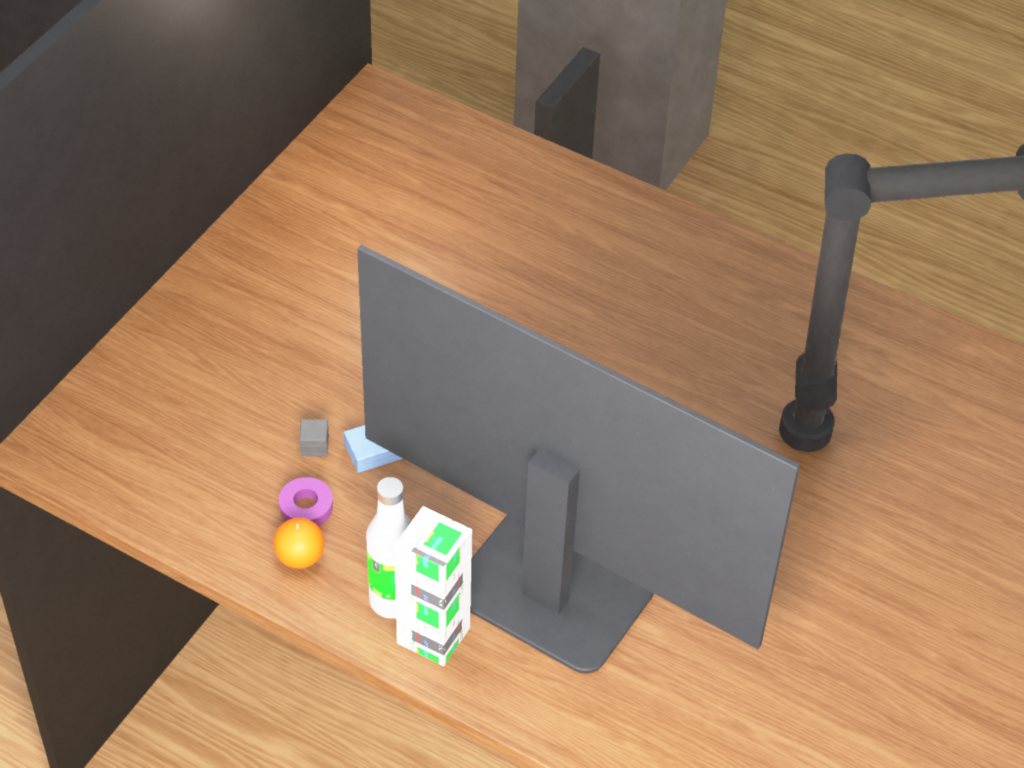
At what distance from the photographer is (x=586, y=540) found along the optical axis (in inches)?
99.72

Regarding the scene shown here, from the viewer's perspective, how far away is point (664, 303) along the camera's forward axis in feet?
9.785

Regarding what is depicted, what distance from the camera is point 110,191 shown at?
277.0 centimetres

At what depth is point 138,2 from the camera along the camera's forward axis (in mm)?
2641

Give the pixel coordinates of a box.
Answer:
[433,585]

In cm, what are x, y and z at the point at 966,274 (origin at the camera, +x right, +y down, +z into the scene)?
(90.5, -21.8, 420.8)

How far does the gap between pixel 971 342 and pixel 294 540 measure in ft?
3.276

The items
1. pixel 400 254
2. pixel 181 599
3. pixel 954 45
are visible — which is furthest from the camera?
pixel 954 45

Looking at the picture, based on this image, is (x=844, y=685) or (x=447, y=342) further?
(x=844, y=685)

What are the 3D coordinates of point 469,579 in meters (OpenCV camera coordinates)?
(-0.051, 0.235, 2.539)

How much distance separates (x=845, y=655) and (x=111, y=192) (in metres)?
1.118

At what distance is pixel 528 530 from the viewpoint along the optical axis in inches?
100.00

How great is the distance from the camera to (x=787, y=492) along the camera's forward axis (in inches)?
88.50

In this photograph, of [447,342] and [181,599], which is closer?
[447,342]

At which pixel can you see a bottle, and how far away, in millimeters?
[384, 546], 2522 millimeters

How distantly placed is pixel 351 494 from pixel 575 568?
313 millimetres

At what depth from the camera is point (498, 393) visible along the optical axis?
2.432 meters

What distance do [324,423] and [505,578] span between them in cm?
32.9

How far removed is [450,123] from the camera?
10.519 feet
